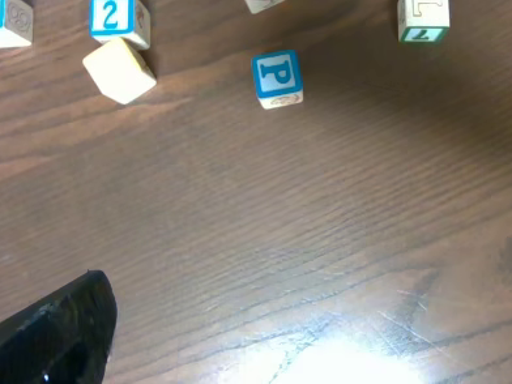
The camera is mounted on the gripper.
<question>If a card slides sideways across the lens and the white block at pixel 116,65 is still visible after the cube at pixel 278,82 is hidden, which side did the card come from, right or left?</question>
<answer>right</answer>
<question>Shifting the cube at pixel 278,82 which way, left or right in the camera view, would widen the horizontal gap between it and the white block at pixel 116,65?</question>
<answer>right</answer>
